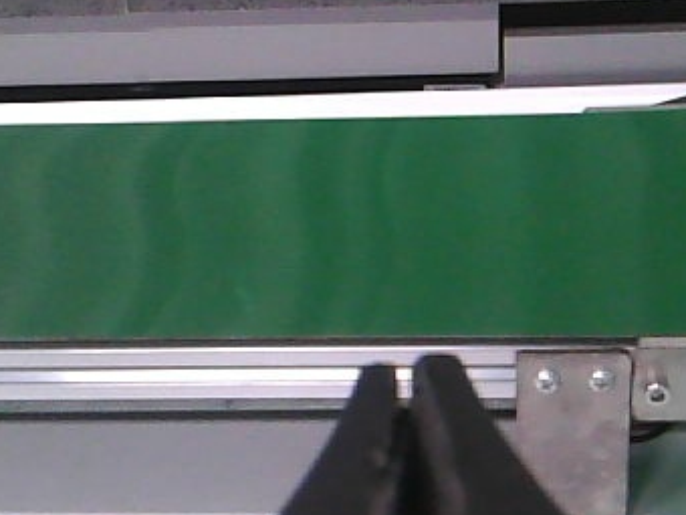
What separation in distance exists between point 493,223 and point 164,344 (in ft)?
0.393

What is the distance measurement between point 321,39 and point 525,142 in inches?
9.60

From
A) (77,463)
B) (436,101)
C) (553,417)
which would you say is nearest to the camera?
(553,417)

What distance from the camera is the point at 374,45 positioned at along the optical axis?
23.82 inches

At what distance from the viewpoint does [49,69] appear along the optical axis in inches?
24.95

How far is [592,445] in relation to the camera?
30.5cm

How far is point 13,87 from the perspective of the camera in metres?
0.643

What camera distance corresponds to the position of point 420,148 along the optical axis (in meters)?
0.399

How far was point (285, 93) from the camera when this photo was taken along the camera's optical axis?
635 millimetres

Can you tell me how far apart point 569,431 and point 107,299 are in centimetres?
15.2

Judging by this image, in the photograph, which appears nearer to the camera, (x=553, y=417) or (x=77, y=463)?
(x=553, y=417)

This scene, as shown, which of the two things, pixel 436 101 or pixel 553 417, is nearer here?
pixel 553 417

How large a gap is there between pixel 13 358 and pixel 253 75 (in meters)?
0.345

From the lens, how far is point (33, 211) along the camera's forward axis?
38.3 cm

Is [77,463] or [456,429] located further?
[77,463]

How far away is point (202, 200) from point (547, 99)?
28.3 cm

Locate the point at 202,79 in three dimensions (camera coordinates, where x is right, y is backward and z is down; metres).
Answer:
(-0.089, -0.630, -0.113)

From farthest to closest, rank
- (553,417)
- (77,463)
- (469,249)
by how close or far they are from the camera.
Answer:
(77,463)
(469,249)
(553,417)

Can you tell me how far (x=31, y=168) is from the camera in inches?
16.26

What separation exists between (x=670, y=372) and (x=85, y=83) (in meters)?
0.460

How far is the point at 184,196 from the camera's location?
0.383 metres

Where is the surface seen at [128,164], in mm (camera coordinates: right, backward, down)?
(-87, -409, -38)

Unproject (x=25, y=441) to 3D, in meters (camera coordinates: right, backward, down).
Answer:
(-0.116, -0.381, 0.066)
